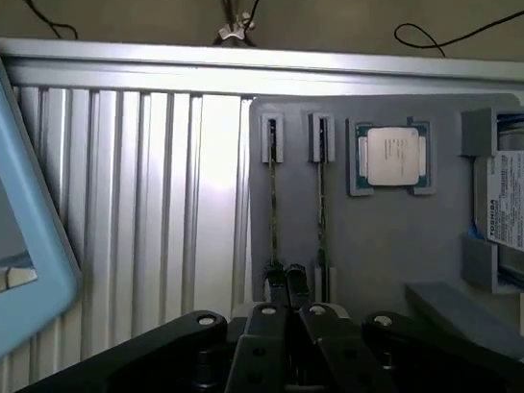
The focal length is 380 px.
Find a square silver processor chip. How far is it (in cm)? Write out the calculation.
Location: (390, 152)
Endpoints: (359, 156), (425, 156)
Span in the image = 425 - 359 = 66 px
Physical span: about 4.8 cm
Distance = focal length * physical span / span in the image = 380 * 4.8 / 66 = 27.6 cm
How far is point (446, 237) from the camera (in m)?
0.286
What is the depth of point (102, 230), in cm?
29.4
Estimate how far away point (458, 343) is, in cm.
8.9
